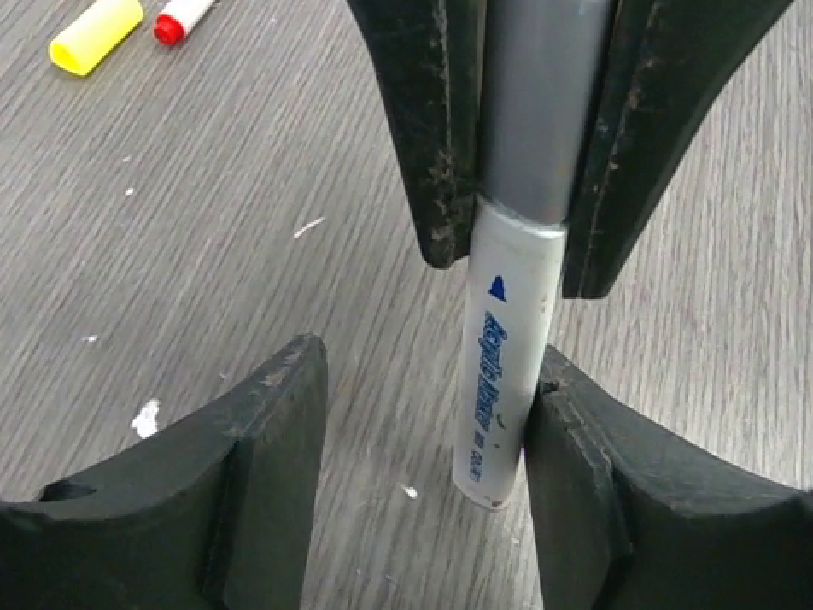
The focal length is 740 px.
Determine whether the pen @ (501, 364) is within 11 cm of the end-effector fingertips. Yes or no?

Yes.

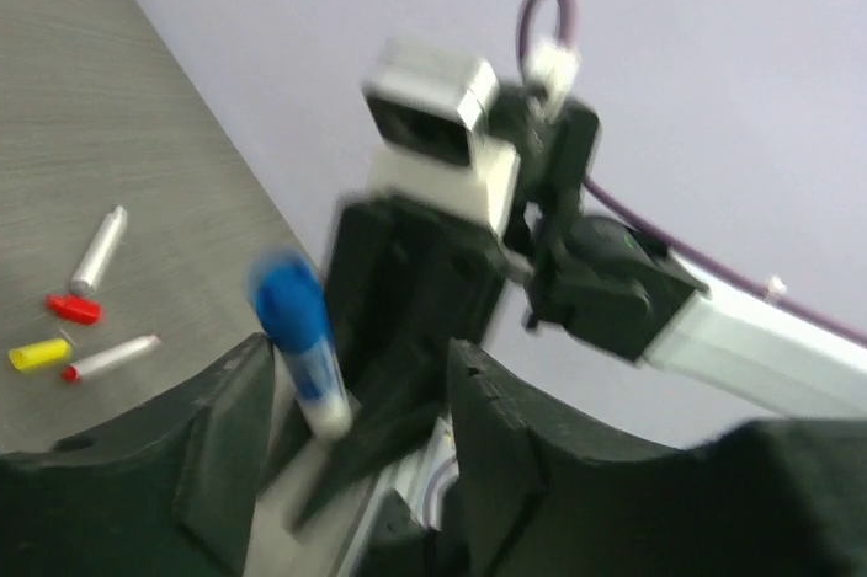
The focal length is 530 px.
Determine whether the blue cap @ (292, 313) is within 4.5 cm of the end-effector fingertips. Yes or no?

Yes.

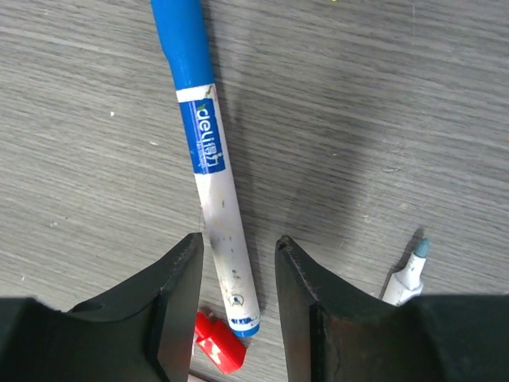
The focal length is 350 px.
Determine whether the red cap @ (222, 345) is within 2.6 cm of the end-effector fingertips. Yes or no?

No.

